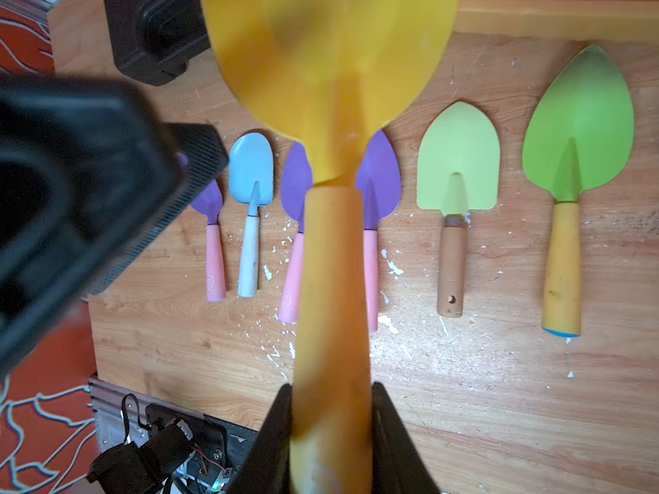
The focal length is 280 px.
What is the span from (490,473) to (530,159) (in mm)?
296

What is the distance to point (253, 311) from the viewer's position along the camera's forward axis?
40.4 cm

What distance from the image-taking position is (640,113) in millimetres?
213

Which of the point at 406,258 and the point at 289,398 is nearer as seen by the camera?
the point at 289,398

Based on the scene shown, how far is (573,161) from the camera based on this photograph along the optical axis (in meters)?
0.229

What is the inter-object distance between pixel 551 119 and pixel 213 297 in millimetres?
420

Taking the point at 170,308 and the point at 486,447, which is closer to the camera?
the point at 486,447

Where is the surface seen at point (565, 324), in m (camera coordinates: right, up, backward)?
(0.186, -0.056, -0.216)

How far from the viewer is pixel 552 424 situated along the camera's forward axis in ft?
0.856

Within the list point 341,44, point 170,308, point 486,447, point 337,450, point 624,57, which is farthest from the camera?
point 170,308

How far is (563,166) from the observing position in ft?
0.765

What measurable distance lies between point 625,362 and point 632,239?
0.098 meters

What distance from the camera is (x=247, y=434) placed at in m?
0.438

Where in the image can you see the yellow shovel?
[330, 273]

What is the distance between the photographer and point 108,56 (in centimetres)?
48.0

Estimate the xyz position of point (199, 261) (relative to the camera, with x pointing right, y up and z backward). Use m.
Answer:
(-0.204, -0.021, -0.439)

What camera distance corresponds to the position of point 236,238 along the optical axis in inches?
15.81

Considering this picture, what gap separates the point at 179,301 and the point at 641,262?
0.569 m
